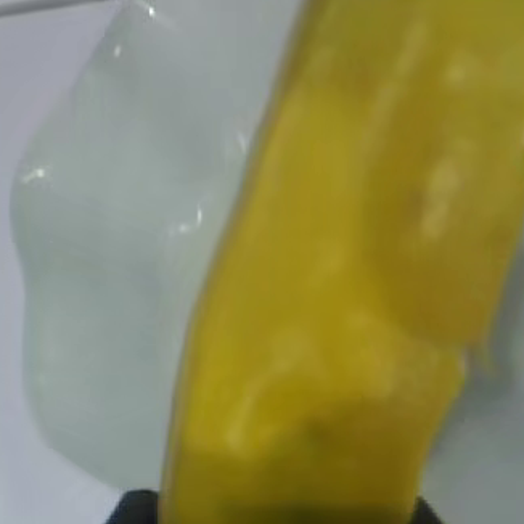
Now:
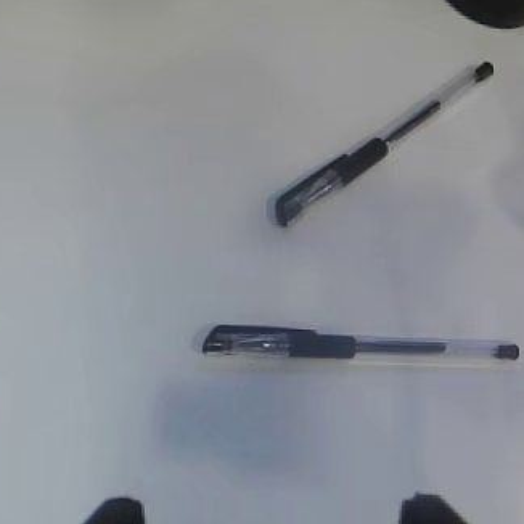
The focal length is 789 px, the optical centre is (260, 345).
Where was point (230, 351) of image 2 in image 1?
out of view
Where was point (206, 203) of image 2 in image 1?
out of view
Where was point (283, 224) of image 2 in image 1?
out of view
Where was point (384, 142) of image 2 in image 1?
out of view
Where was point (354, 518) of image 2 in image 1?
out of view
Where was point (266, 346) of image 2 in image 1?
out of view
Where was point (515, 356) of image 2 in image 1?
out of view
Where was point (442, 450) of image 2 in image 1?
out of view
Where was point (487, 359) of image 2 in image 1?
out of view
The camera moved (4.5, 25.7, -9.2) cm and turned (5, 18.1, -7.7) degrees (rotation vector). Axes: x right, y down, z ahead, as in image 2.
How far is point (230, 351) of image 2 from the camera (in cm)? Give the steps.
In image 1: out of view, so can't triangulate
Depth ≈ 33.3 cm
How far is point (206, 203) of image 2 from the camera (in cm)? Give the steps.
In image 1: out of view, so can't triangulate
Depth ≈ 35.2 cm
